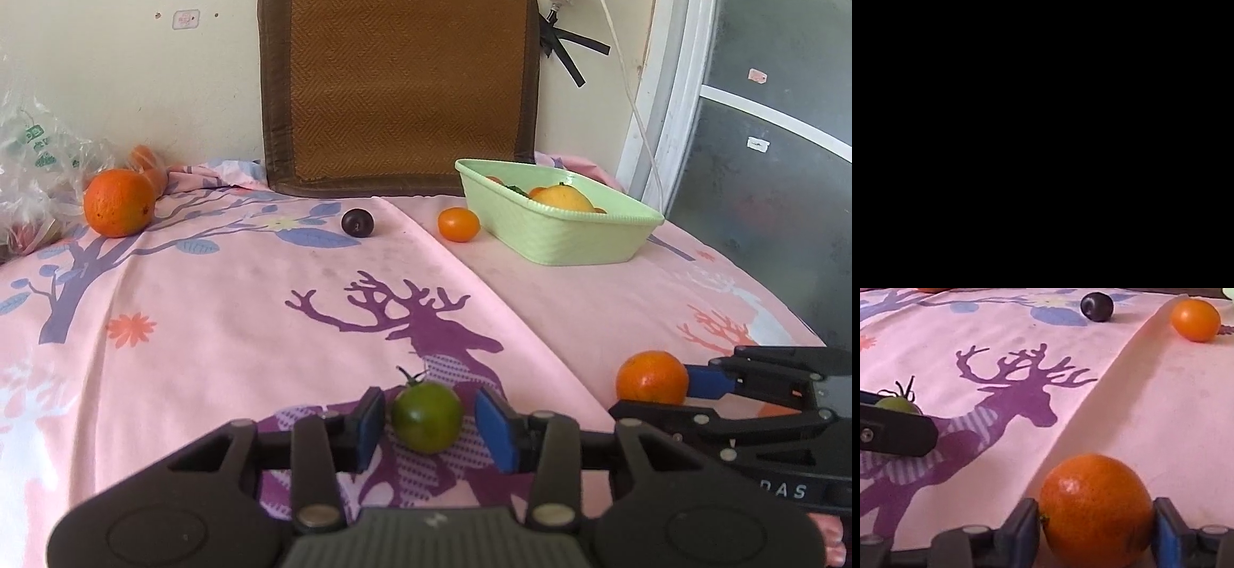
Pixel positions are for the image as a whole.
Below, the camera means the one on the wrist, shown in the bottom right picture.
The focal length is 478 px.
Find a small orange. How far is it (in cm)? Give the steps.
Position in the image: (1096, 521)
Edge pixels: (1042, 526), (1152, 502)
Size in pixels = √((1152 − 1042)² + (526 − 502)²) = 113 px
Real size ≈ 3.0 cm
Distance from the camera = focal length × real size / size in pixels = 478 × 3.0 / 113 = 12.7 cm
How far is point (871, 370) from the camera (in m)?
0.30
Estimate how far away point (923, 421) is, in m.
0.20
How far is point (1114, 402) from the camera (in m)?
0.25
